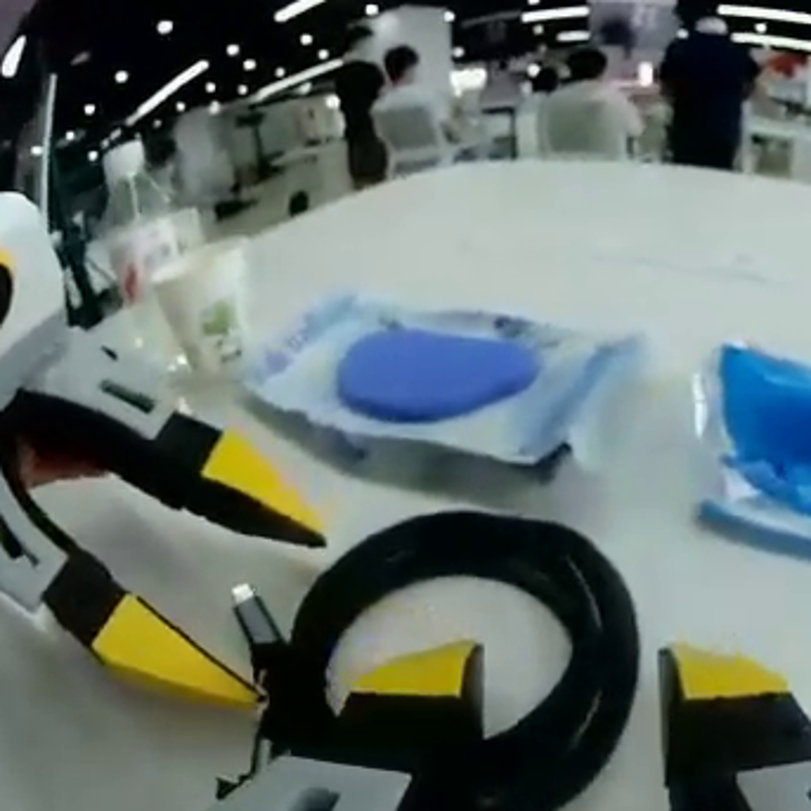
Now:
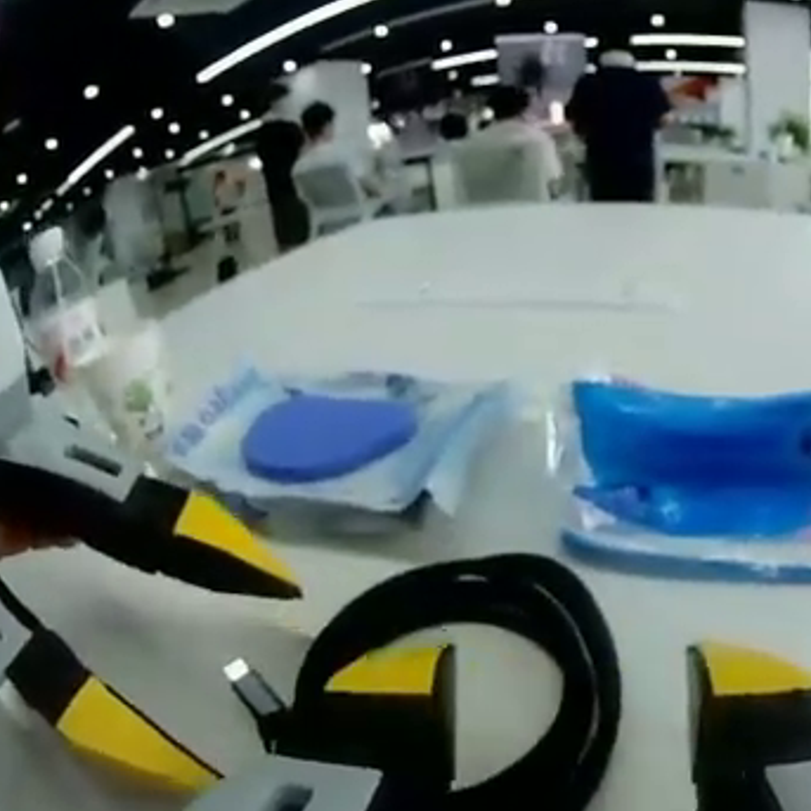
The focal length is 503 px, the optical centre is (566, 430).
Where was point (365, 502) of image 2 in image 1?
[487, 450]
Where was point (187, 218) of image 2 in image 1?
[260, 152]
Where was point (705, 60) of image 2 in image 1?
[795, 37]
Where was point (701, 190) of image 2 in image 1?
[787, 166]
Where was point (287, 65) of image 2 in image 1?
[369, 8]
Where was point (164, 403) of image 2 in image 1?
[245, 326]
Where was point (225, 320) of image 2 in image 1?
[308, 248]
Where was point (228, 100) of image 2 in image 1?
[306, 39]
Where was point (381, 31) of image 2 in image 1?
out of view
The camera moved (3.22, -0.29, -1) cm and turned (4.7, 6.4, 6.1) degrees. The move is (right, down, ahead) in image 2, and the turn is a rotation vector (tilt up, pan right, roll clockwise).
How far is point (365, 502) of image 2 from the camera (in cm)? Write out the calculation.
Same point in image 1: (487, 450)
Lens distortion: too large to triangulate
Depth ≈ 18.7 cm
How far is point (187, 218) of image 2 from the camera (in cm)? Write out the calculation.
Same point in image 1: (260, 152)
Lens distortion: too large to triangulate
Depth ≈ 348.4 cm
